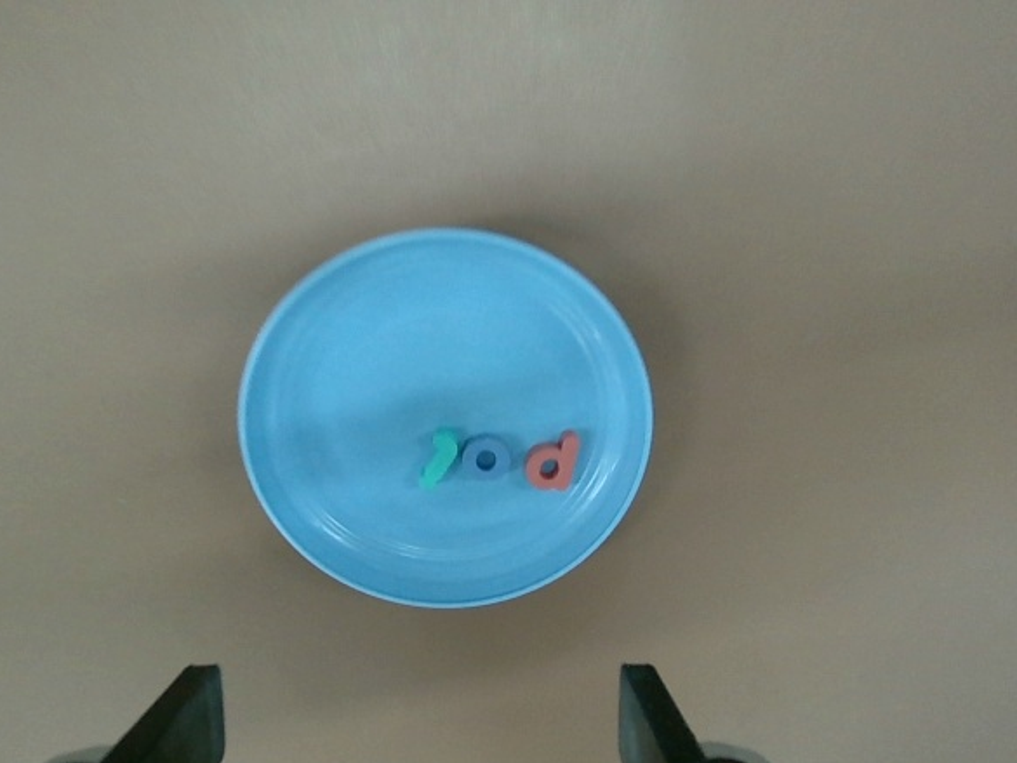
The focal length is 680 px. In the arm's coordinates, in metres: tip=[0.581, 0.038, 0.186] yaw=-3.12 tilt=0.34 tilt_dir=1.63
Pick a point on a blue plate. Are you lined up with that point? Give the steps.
Blue plate: pixel (374, 358)
Spot straight below the gripper: (438, 391)
Error right in the image ≈ -0.031 m
Error up in the image ≈ 0.019 m
Image right, in the arm's axes = (cos(yaw), sin(yaw)) = (cos(-3.12), sin(-3.12)) = (-1.000, -0.022)
Image up, in the arm's axes = (-sin(yaw), cos(yaw)) = (0.022, -1.000)
Move = error right · image right + error up · image up = -0.031 · (-1.000, -0.022) + 0.019 · (0.022, -1.000) = (0.031, -0.018) m
Target = tip + move = (0.581, 0.038) + (0.031, -0.018) = (0.612, 0.020) m
Length of the move = √(0.031² + (-0.018)²) = 0.036 m
Lined up (within 0.02 m)? 0.036 ≥ 0.02, so no
